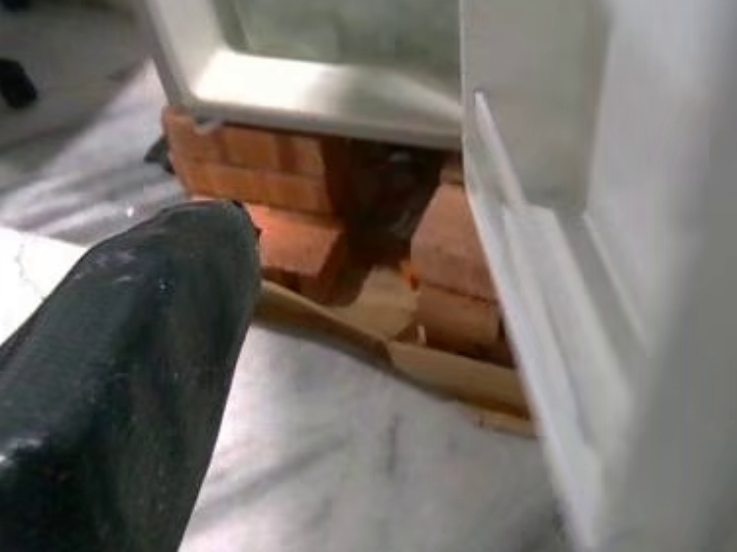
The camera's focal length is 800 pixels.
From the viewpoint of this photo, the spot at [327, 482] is 88 cm away.
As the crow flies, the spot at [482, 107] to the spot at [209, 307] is 47 cm.
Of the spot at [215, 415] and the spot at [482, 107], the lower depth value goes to the spot at [215, 415].
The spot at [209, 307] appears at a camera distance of 9 cm.
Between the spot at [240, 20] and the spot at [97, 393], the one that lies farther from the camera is the spot at [240, 20].
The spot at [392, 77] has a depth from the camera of 87 cm.
